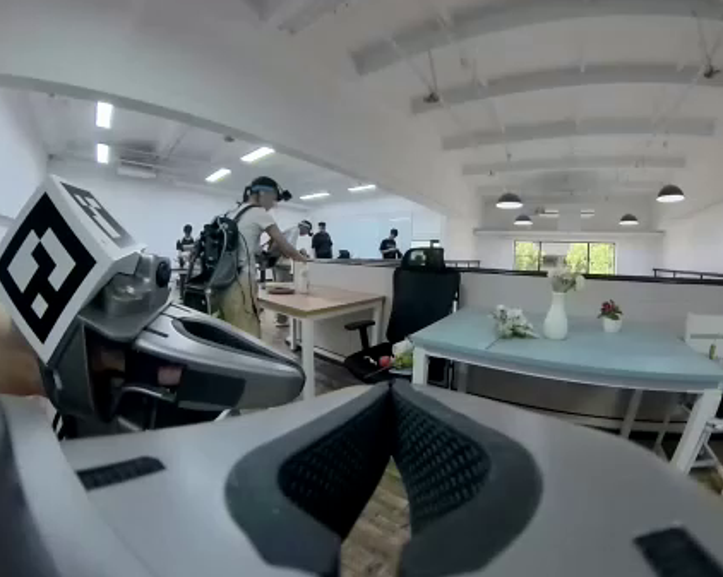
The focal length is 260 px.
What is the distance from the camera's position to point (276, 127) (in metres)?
2.476

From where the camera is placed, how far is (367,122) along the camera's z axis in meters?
3.360

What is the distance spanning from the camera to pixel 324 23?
1.970 meters

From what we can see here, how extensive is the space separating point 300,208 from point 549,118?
605.0 centimetres

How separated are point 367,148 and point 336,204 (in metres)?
3.199

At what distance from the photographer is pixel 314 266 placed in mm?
2608

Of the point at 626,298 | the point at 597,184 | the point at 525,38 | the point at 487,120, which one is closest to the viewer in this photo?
the point at 626,298

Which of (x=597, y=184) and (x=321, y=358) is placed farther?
(x=597, y=184)

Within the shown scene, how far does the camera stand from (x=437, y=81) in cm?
305.4

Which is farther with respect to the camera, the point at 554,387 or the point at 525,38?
the point at 525,38

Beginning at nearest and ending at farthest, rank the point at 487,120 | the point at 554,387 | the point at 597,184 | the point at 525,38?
1. the point at 554,387
2. the point at 525,38
3. the point at 487,120
4. the point at 597,184

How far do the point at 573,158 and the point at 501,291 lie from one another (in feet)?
18.077

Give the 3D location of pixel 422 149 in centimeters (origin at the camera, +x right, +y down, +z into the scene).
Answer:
(113.5, -266.2, 443.9)

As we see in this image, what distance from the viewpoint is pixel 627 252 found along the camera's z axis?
14.611 ft

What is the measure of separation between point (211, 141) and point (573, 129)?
23.924 ft

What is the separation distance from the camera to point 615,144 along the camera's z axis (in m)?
3.207

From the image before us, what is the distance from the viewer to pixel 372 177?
144.30 inches

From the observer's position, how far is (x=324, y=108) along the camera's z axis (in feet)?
9.231

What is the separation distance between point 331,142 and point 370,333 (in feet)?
8.031

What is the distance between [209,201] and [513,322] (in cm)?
713.8

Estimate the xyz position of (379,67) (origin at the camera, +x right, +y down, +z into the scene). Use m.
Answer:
(0.158, -2.808, 2.613)

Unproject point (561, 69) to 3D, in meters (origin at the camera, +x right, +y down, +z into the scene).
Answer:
(2.711, -2.993, 2.182)

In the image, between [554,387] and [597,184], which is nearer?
[554,387]
